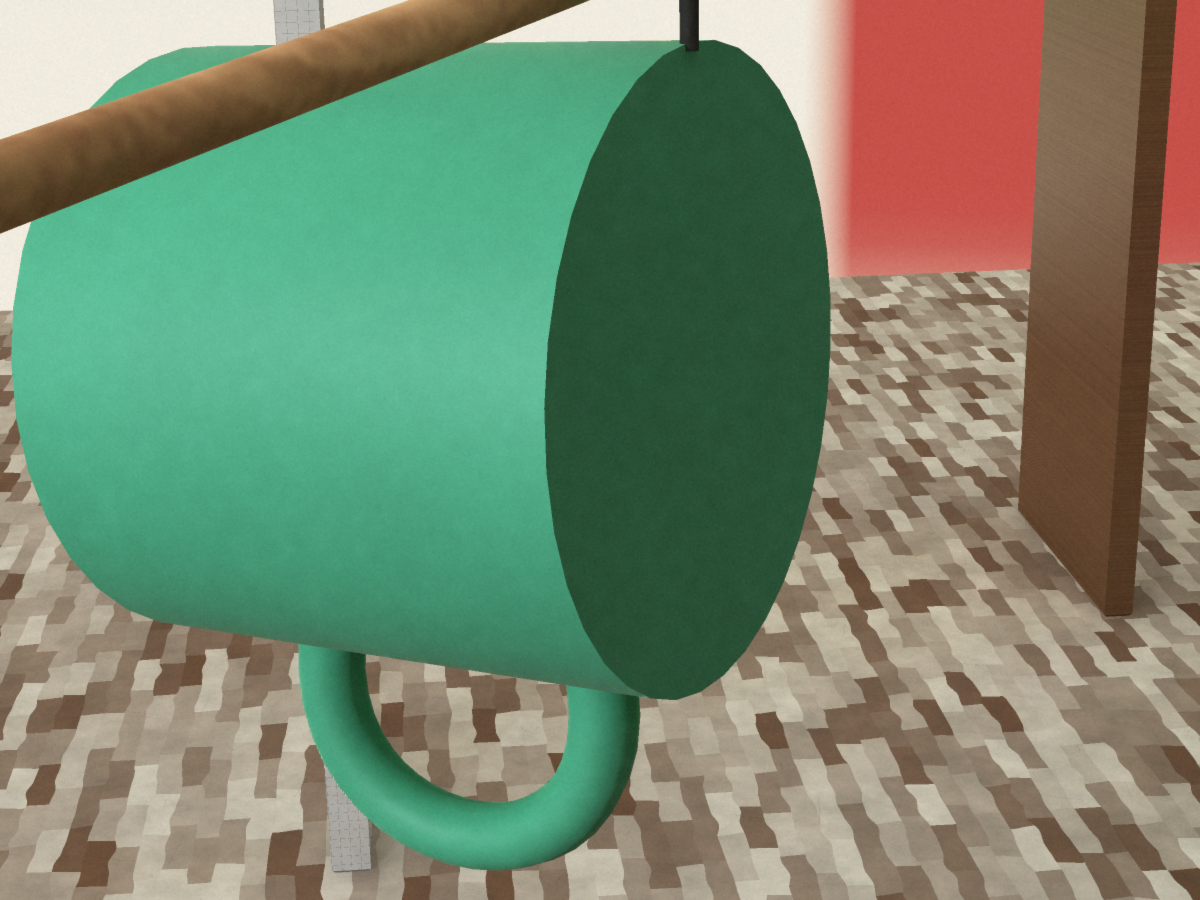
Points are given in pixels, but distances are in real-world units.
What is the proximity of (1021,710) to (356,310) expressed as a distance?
7.296 ft

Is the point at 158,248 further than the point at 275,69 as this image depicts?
Yes

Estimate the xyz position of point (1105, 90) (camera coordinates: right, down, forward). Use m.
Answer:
(0.621, -0.441, 2.524)

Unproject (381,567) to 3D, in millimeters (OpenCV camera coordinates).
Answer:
(-26, 14, 246)

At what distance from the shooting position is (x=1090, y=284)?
2615mm

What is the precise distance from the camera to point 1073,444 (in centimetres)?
271.4

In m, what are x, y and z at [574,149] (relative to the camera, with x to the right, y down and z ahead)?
(-0.003, -0.034, 0.232)

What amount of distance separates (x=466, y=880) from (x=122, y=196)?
1843mm

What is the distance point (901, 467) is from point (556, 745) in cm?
105.2

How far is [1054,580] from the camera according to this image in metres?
2.74

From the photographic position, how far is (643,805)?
218.0 cm

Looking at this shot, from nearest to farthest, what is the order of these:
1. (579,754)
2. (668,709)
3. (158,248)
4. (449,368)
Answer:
1. (449,368)
2. (158,248)
3. (579,754)
4. (668,709)

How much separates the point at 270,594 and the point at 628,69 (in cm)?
8.0

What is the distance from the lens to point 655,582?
0.833 ft

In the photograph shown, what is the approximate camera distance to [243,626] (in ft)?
0.91

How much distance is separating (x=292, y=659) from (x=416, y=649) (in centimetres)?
232.3

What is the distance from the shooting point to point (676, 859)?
2073 mm

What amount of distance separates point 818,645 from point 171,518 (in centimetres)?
233.4

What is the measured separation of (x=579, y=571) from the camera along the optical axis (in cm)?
23.6

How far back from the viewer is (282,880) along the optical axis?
204.7 centimetres

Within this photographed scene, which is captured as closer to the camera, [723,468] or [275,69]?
[275,69]

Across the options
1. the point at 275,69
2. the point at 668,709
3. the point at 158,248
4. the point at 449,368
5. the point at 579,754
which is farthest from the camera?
the point at 668,709
